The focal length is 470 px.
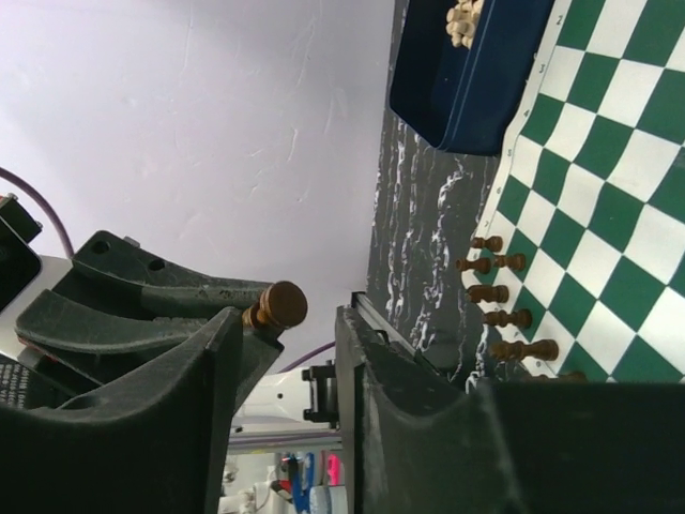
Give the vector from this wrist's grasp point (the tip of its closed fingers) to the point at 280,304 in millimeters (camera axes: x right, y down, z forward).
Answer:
(-3, -3, 6)

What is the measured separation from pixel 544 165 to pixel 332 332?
599mm

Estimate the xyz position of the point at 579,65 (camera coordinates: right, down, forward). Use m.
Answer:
(0.178, -0.144, 0.360)

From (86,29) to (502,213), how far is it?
669mm

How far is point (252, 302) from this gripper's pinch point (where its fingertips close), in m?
0.027

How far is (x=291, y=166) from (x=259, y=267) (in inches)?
7.39

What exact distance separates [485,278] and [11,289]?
1.307 ft

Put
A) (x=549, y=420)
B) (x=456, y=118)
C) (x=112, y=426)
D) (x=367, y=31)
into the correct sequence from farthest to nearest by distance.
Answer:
(x=367, y=31) > (x=456, y=118) > (x=112, y=426) > (x=549, y=420)

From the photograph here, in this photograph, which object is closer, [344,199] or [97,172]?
[97,172]

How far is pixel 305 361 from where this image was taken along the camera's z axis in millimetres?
895

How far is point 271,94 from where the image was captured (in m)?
0.771

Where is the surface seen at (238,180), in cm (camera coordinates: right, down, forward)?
(-18.0, -13.1, 79.0)

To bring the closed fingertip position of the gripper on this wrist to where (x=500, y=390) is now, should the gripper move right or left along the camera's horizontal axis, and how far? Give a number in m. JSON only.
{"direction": "right", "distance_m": 0.032}

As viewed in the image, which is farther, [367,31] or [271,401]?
[367,31]

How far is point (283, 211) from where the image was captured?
32.27 inches

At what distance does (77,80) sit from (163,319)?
0.688m

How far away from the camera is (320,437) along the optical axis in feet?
2.685

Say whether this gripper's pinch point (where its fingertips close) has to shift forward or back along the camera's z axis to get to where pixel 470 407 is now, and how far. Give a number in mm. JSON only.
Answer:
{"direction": "back", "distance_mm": 103}

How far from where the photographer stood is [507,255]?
0.437 meters

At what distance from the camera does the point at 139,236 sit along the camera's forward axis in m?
0.771

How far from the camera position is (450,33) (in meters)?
0.532

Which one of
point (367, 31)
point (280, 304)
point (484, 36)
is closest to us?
point (280, 304)

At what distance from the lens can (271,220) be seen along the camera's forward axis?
818mm

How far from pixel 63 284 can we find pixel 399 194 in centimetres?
55.1

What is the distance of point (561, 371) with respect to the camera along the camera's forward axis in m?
0.367

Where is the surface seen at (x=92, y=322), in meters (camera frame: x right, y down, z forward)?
(-0.105, 0.028, 0.187)

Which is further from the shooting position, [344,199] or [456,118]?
[344,199]
